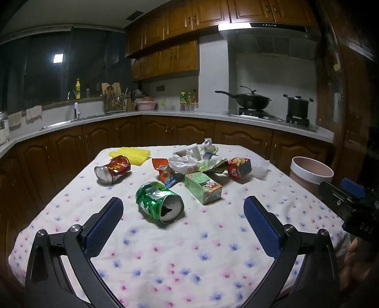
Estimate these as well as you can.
(1) What would a ruler say the green box @ [203, 188] is, lengthwise in mm?
Solution: 94
(2) depth from camera for the red can @ [113, 169]
Answer in mm.
Solution: 343
(3) quick check: the green box @ [203, 188] or the squashed green can @ [160, 204] closer to cam?
Solution: squashed green can
